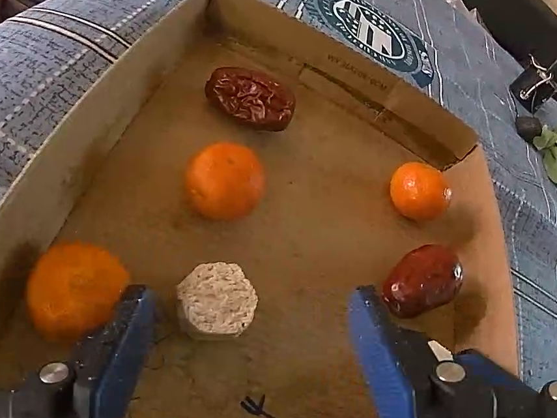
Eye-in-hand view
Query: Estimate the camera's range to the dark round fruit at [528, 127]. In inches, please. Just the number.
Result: 15.3
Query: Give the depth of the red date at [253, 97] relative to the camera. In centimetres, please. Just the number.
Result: 18.8
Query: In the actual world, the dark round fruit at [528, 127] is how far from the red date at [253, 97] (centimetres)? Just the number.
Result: 38.2
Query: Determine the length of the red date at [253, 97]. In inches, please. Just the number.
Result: 1.7
